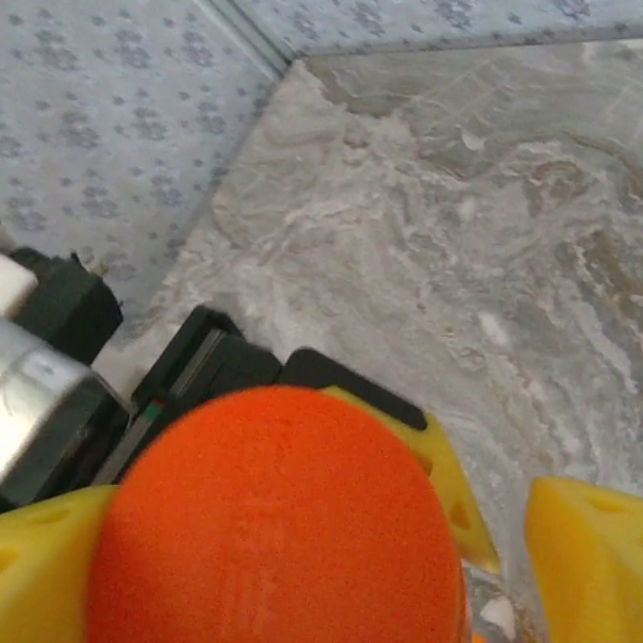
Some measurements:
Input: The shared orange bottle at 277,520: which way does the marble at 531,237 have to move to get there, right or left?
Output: Left.
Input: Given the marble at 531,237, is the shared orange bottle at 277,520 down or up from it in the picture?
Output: Down.
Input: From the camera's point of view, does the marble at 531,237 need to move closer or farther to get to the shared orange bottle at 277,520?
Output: Closer.
